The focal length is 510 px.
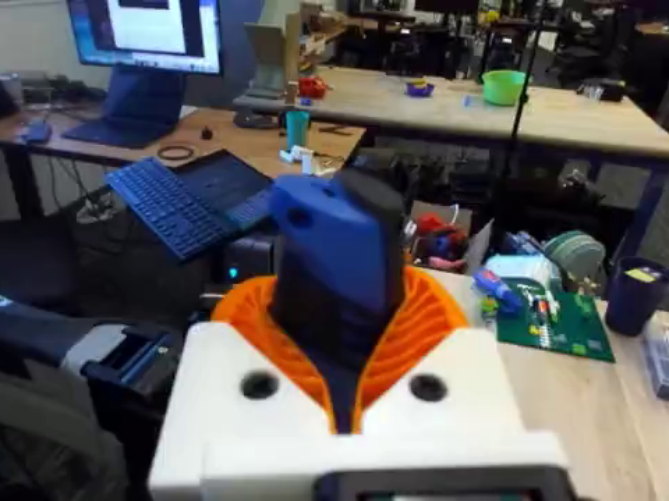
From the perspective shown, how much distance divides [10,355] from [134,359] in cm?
10.7

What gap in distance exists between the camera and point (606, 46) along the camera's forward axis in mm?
5618

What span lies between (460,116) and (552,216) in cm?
62.2

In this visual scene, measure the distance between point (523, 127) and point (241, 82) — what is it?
1.343 meters

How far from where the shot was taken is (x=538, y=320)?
31.13 inches

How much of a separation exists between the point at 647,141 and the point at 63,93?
2392mm

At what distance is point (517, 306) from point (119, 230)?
241.9 centimetres

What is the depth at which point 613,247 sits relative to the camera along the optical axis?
2182 mm

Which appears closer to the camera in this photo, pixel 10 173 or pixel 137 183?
pixel 137 183

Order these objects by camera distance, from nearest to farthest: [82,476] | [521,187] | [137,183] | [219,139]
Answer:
[137,183] → [82,476] → [219,139] → [521,187]

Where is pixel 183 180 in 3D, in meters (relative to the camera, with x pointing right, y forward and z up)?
(-0.346, 1.161, 0.161)

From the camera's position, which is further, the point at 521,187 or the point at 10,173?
the point at 521,187

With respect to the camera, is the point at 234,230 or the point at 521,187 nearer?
the point at 234,230

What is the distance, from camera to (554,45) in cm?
602.5

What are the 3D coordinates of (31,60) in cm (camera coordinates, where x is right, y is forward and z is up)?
(-142.9, 236.8, 89.8)

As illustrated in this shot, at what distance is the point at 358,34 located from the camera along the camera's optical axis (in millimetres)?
4170

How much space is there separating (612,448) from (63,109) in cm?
208.5

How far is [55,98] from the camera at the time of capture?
6.667 feet

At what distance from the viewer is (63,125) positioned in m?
1.777

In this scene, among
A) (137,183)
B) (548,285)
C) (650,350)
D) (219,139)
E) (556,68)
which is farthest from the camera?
(556,68)

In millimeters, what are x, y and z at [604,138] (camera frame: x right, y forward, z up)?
(1111, 2108, 464)

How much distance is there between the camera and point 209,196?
3.564 ft

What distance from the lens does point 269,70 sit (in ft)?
7.578
